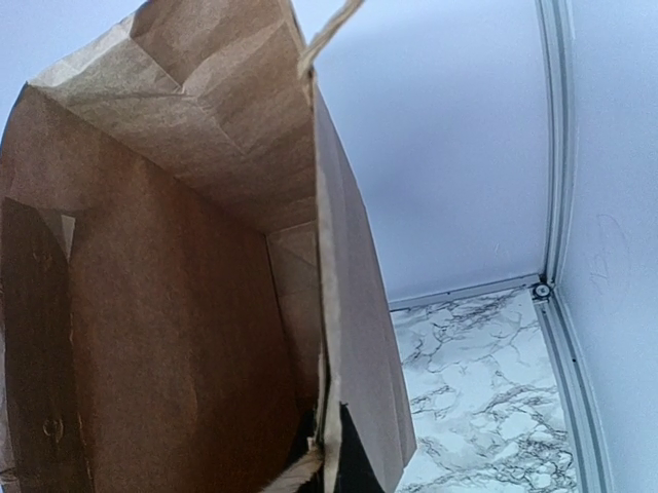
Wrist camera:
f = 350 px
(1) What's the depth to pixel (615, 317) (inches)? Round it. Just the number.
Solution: 14
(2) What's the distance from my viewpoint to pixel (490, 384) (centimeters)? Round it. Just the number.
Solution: 49
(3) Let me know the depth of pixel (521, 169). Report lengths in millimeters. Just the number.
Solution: 475
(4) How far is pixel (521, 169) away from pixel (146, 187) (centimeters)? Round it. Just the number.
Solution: 51
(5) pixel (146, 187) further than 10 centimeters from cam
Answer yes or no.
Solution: yes
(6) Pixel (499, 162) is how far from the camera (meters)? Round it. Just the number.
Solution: 0.47
